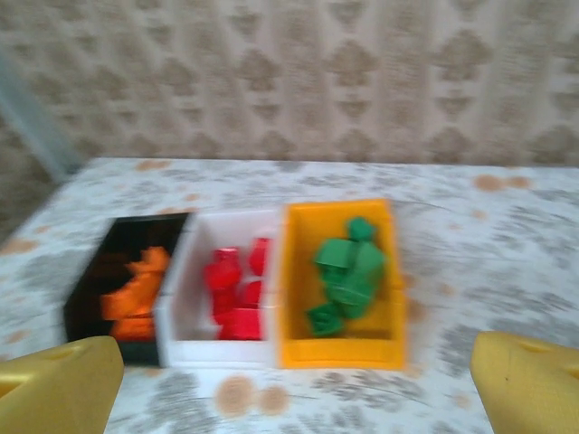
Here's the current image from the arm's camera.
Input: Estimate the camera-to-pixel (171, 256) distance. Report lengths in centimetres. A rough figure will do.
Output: 46
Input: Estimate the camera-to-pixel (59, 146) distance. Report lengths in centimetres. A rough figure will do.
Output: 75
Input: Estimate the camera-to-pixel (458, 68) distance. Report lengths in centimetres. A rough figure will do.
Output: 46
